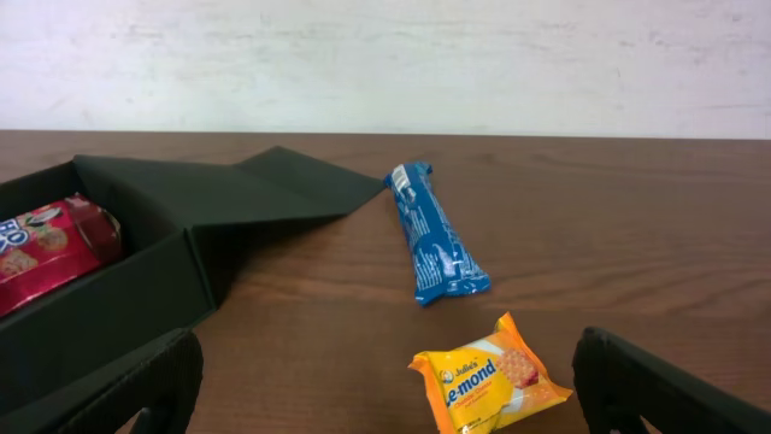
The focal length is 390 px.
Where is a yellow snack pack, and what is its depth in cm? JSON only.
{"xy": [490, 386], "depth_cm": 23.1}
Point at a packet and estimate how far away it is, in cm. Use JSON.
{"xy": [448, 273], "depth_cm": 30.0}
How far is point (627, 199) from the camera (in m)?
0.439
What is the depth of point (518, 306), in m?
0.308
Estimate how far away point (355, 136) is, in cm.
59.4
